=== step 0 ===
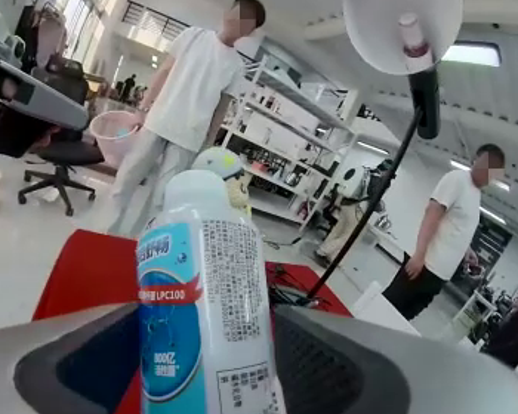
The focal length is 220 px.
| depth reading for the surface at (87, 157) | 1.26 meters |
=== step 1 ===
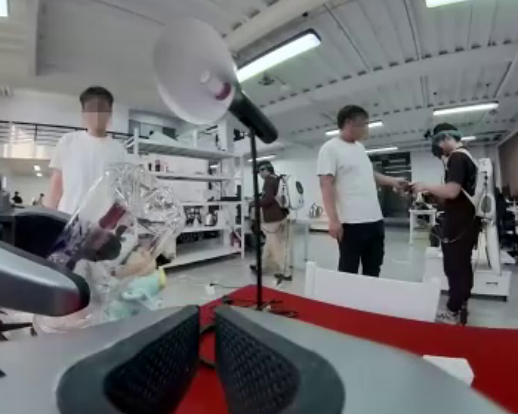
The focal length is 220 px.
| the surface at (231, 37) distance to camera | 2.04 meters |
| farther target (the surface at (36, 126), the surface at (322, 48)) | The surface at (36, 126) |
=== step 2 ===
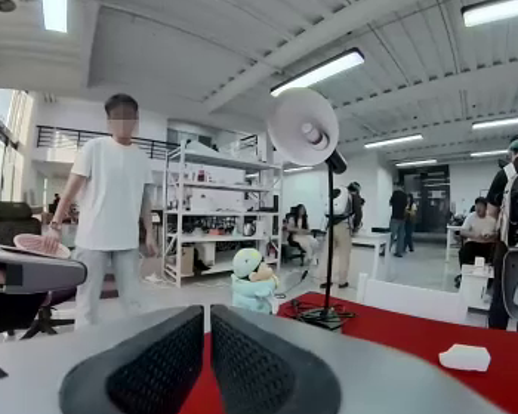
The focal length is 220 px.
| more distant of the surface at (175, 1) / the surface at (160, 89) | The surface at (160, 89) |
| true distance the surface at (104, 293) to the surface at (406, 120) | 5.89 meters |
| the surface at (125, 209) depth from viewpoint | 1.16 meters |
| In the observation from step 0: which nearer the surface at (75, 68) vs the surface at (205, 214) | The surface at (205, 214) |
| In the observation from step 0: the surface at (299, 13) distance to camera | 2.52 meters |
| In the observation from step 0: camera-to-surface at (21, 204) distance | 1.02 meters |
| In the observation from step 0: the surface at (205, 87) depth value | 1.05 meters |
